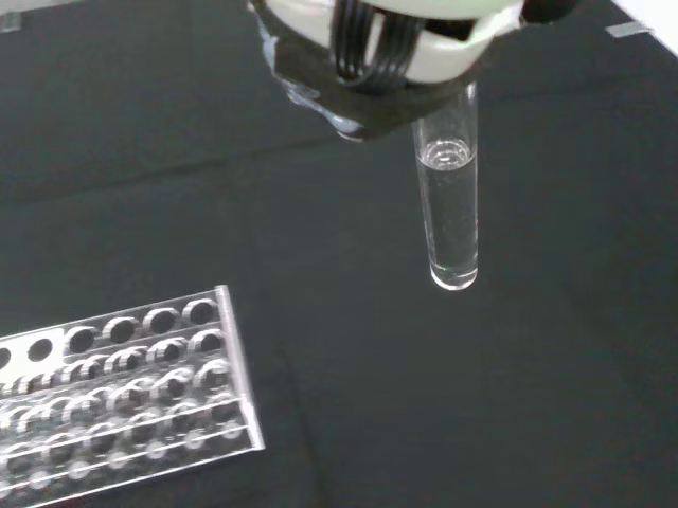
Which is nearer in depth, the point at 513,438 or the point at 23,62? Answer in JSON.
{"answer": "point at 513,438"}
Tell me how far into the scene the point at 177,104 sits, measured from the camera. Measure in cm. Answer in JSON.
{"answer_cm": 63.8}
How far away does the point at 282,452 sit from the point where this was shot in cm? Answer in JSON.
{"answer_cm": 41.4}
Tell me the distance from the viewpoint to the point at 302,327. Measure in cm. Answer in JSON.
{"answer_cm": 47.4}
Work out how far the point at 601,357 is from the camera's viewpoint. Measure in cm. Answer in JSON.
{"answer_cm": 46.3}
